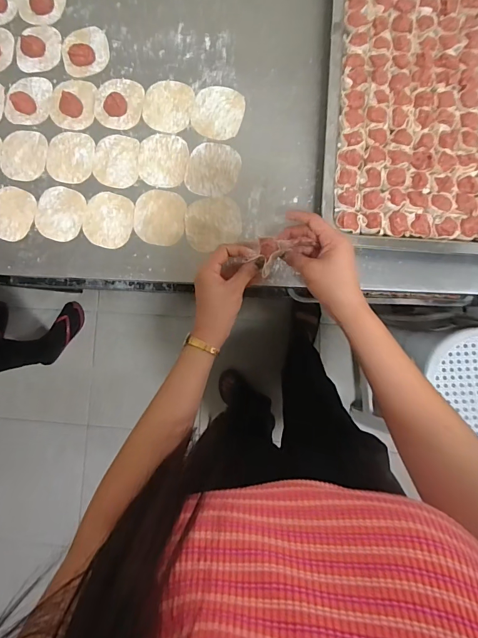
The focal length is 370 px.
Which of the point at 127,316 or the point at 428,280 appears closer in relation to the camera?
the point at 428,280

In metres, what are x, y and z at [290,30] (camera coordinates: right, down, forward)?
(0.080, -0.443, 0.514)

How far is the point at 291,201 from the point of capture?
51.8 centimetres

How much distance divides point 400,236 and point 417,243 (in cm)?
2.6

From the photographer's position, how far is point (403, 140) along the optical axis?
1.596 feet

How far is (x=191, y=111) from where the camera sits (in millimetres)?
514

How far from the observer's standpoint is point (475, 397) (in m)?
0.882

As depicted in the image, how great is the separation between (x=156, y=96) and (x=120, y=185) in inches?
5.99

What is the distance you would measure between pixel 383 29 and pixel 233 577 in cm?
63.7

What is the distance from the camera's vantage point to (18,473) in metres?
1.404

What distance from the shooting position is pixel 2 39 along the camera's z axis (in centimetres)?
50.8

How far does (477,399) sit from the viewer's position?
0.882 m

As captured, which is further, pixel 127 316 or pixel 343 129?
pixel 127 316

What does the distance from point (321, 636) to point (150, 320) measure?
3.824ft

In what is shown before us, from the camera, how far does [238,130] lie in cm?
51.7

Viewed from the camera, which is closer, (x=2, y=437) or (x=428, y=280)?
(x=428, y=280)

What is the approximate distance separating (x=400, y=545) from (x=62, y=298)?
1.334 m

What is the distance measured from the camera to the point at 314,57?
0.517 metres

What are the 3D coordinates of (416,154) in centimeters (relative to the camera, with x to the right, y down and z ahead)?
(23.2, -22.0, 48.7)

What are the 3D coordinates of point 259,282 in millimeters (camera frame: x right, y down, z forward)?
(27, -57, 526)

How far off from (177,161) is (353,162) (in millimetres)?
246
